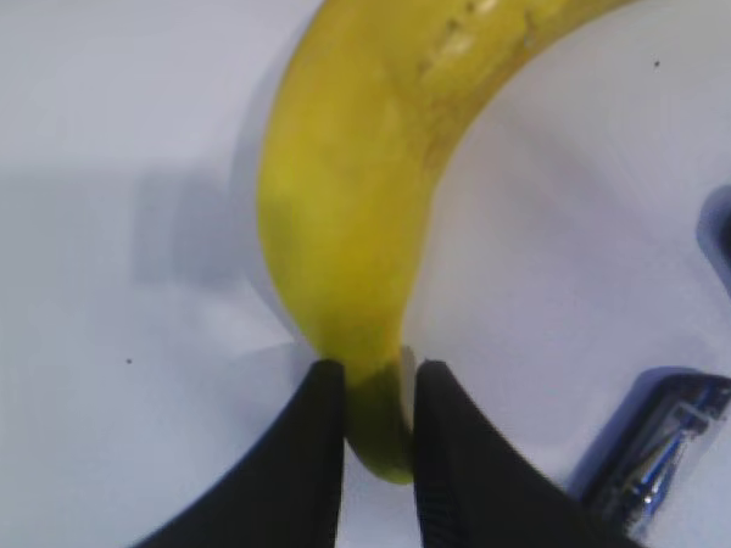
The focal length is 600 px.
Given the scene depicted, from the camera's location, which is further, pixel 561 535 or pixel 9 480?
pixel 9 480

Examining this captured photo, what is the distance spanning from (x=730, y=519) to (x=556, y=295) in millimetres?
55

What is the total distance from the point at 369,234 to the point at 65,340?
0.281 feet

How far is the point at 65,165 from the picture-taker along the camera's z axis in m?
0.145

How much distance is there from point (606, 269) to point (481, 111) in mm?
43

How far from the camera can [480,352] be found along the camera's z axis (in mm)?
131

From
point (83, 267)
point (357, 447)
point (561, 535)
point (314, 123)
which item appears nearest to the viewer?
point (561, 535)

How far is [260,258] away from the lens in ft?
0.452

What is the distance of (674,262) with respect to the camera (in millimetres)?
125

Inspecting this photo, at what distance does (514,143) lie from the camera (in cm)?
13.0

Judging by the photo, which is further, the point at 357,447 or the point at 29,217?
the point at 29,217

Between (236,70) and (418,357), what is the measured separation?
7.9 cm

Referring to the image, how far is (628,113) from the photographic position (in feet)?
0.418

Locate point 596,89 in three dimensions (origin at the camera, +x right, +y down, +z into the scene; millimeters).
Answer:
(50, -40, 128)

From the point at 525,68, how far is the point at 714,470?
0.091m

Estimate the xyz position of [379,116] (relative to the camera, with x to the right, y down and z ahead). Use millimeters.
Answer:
(2, -26, 97)

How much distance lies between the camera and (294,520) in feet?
0.228

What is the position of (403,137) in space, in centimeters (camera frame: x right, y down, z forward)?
(0.6, -2.3, 10.0)

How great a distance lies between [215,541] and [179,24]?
12.0 cm

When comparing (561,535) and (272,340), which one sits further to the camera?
(272,340)

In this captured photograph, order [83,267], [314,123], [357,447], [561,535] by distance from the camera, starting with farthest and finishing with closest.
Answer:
1. [83,267]
2. [357,447]
3. [314,123]
4. [561,535]

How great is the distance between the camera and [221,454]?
0.138 meters

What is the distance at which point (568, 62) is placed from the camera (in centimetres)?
12.9
